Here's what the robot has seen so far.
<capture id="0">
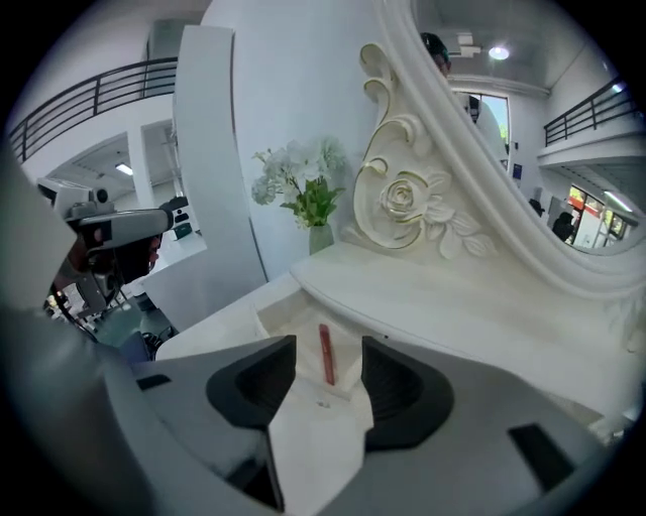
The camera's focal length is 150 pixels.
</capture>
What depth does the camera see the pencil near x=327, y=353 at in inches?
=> 7.7 inches
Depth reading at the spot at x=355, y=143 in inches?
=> 9.4 inches
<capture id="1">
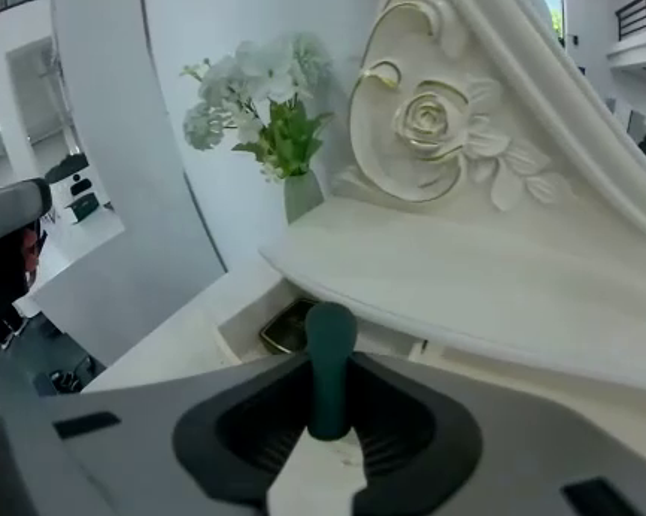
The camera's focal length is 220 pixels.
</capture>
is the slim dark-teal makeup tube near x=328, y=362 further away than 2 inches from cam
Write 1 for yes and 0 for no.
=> 1
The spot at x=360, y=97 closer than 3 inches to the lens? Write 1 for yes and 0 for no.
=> 0
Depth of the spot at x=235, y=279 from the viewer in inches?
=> 12.4 inches
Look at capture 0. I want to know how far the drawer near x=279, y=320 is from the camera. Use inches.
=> 8.6 inches
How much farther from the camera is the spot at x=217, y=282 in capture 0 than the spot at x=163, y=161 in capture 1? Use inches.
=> 4.5 inches
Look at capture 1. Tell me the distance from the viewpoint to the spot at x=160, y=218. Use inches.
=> 24.9 inches
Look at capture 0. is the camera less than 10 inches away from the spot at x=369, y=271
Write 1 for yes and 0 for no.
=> 1
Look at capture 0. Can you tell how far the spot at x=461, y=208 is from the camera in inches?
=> 5.6 inches
